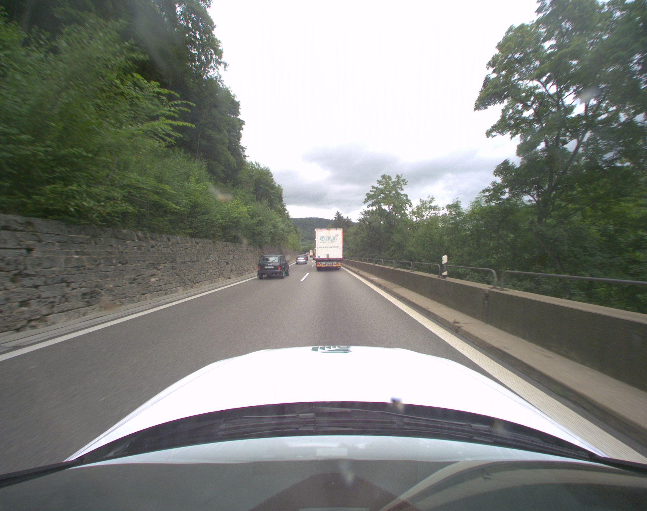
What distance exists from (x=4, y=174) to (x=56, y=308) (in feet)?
9.72

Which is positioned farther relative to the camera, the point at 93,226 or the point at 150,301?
the point at 150,301

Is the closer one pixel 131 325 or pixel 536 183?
pixel 131 325

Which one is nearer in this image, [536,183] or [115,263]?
[115,263]

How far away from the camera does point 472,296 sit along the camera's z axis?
5.43 metres

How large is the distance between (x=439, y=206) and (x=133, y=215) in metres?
35.7

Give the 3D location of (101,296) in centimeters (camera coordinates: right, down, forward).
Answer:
(-612, 113, 655)

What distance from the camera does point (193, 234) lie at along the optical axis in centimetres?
1264

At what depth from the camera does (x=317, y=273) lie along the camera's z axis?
1994 centimetres

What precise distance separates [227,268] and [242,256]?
347cm

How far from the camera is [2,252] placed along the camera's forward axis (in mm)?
4829

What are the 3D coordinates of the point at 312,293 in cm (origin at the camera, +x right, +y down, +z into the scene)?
(-62, 156, 976)

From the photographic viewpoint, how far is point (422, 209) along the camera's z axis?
108 ft

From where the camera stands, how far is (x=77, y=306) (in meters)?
5.89

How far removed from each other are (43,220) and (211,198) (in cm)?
1077

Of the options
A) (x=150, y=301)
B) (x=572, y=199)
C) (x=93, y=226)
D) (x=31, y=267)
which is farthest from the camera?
(x=572, y=199)

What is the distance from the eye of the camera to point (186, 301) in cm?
844

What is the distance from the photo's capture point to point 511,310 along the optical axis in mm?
4272

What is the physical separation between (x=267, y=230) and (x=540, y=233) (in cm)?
2124

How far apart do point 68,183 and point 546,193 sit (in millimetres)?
17199

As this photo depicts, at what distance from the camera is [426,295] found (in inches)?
312

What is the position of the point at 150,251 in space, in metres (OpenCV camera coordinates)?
(-6.62, -0.10, 9.01)

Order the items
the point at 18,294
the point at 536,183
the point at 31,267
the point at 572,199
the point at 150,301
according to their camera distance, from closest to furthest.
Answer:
the point at 18,294
the point at 31,267
the point at 150,301
the point at 572,199
the point at 536,183
